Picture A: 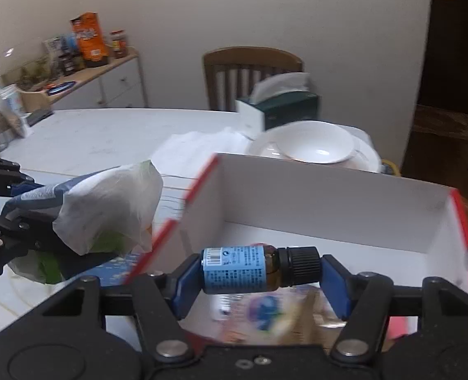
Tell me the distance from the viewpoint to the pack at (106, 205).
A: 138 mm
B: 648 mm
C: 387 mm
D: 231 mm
A
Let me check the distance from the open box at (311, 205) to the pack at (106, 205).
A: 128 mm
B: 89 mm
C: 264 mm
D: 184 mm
C
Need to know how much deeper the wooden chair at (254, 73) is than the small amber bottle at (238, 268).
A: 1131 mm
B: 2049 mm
A
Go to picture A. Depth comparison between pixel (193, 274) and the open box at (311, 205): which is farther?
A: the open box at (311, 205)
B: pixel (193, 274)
A
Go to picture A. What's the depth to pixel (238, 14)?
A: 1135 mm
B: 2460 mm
A
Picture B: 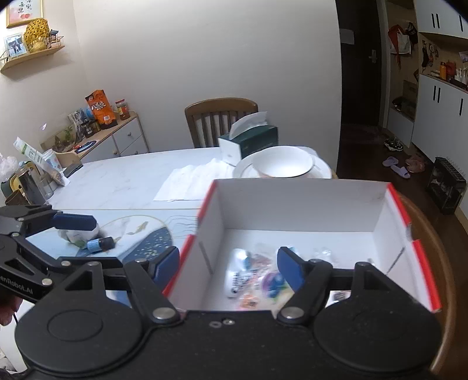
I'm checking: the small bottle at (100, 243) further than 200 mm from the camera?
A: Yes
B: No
A
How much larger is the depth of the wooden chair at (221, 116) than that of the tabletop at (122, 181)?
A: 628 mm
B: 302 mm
A
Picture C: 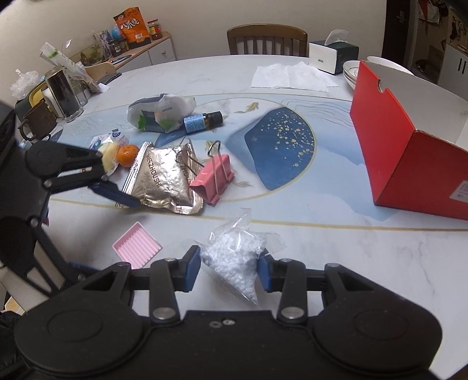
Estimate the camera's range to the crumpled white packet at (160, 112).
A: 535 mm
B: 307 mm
B
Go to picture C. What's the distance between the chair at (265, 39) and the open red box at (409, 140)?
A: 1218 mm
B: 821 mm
A
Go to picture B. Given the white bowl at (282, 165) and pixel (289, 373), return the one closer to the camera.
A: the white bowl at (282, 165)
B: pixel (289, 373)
B
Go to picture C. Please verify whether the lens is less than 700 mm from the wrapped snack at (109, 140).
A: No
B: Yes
B
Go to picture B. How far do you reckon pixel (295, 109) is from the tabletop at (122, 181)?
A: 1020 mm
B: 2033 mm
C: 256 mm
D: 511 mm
A
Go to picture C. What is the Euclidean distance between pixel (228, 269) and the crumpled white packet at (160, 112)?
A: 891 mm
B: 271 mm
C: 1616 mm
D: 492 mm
B
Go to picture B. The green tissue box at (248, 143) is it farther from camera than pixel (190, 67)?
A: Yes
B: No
B
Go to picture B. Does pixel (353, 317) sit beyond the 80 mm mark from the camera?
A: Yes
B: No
B
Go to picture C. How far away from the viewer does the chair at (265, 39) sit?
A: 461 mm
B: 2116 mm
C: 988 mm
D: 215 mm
C
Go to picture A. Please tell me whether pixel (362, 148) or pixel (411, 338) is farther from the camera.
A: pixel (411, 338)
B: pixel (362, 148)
B
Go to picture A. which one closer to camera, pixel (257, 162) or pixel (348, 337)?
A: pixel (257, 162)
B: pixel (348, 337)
B
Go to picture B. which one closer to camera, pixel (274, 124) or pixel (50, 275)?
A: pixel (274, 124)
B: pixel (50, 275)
B
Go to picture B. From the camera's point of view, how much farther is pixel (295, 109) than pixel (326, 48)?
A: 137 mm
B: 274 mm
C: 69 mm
B
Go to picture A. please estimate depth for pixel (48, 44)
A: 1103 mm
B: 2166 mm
A
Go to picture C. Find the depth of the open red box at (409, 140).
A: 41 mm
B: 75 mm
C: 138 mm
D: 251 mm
C
